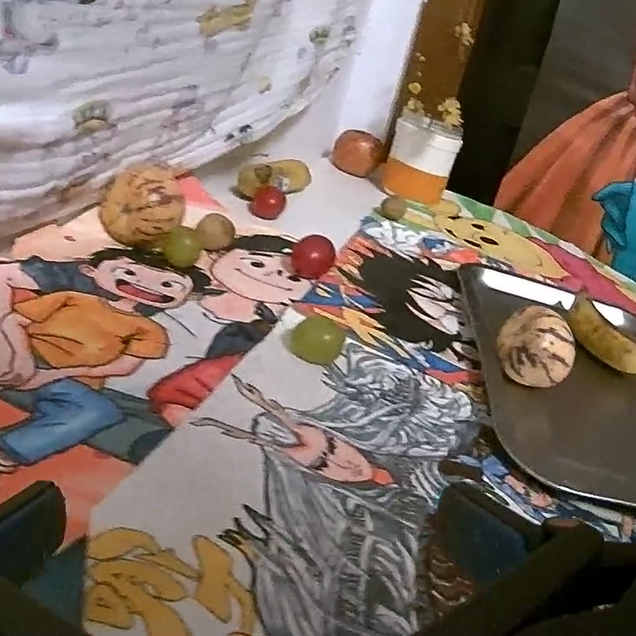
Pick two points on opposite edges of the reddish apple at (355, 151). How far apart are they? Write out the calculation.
True span: about 6.4 cm
Opposite edges: (335, 141), (380, 164)
Span in pixels = sqrt((380 - 335)^2 + (164 - 141)^2) = 51 px
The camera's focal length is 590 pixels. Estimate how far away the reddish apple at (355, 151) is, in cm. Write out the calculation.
Depth = focal length * true span / span in pixels = 590 * 6.4 / 51 = 74.0 cm
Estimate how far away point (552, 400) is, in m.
0.337
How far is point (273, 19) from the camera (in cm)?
45.7
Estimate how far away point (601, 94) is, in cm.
76.3
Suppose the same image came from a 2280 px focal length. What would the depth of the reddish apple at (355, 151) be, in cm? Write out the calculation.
Depth = focal length * true span / span in pixels = 2280 * 6.4 / 51 = 286.1 cm
